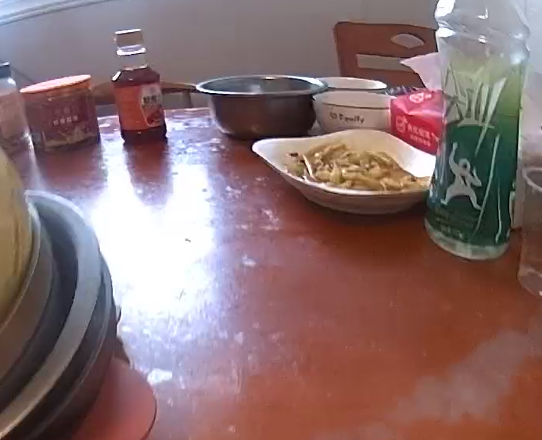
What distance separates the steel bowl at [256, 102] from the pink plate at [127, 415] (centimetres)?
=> 46.2 cm
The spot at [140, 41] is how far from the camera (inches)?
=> 23.0 in
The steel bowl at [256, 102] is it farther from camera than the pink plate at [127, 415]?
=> Yes
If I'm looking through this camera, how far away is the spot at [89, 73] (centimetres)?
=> 140.1 cm
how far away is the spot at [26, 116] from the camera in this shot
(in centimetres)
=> 60.3 cm
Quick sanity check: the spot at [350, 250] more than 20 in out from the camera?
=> No
